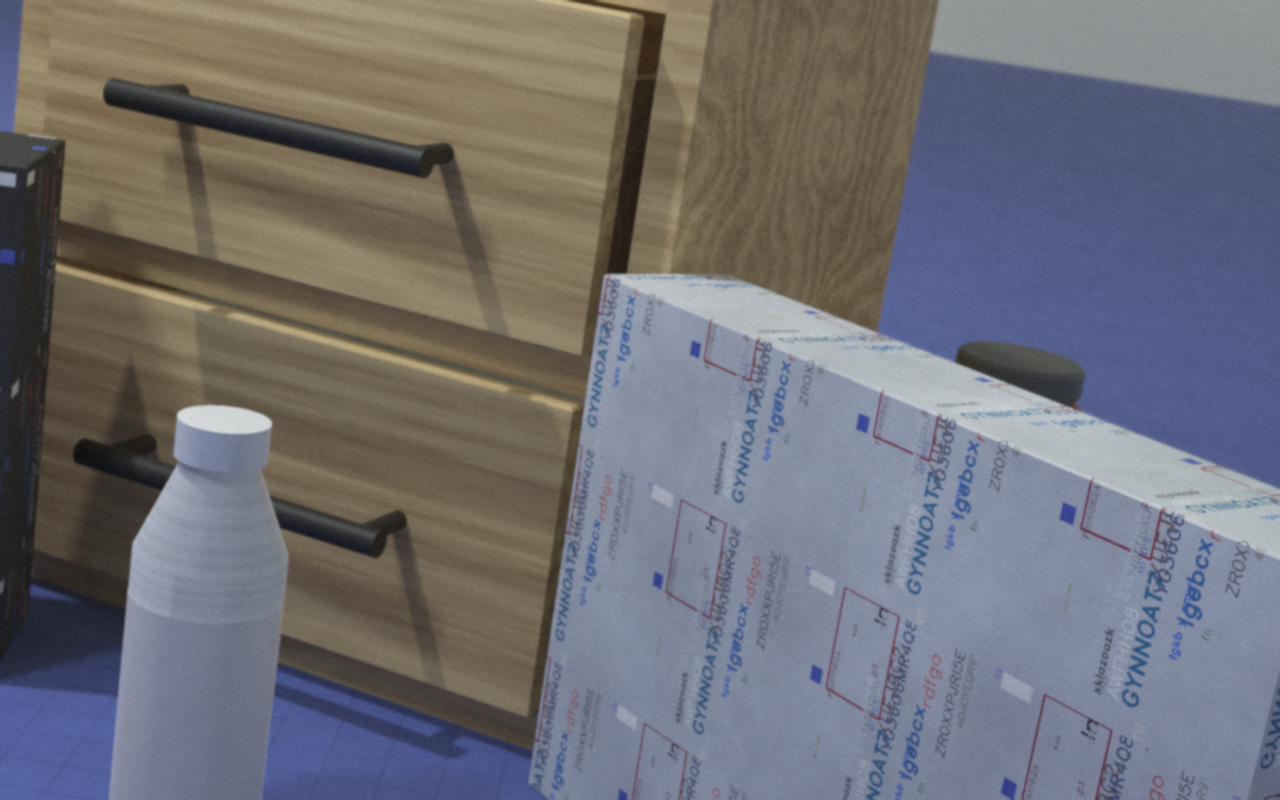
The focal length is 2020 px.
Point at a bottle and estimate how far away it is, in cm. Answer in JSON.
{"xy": [203, 620], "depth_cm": 64.4}
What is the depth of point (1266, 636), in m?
0.51
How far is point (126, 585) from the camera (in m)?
0.87
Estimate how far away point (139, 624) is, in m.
0.65
